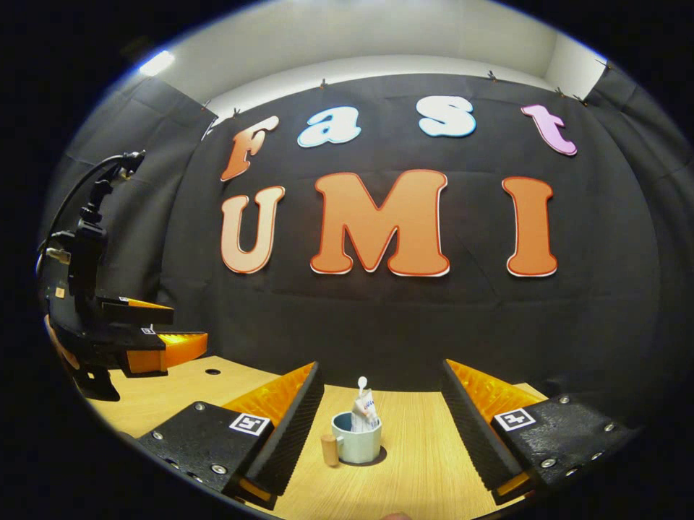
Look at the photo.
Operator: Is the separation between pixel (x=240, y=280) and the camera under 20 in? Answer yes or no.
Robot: No.
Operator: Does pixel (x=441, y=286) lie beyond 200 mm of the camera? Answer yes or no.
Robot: Yes.
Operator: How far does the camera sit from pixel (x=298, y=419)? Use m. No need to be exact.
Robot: Roughly 0.09 m.
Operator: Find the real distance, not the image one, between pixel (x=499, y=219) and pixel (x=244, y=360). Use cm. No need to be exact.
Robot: Roughly 96 cm.
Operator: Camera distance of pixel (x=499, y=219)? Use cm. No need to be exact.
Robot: Roughly 48 cm.
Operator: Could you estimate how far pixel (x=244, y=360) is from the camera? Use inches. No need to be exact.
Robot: Roughly 28 in.
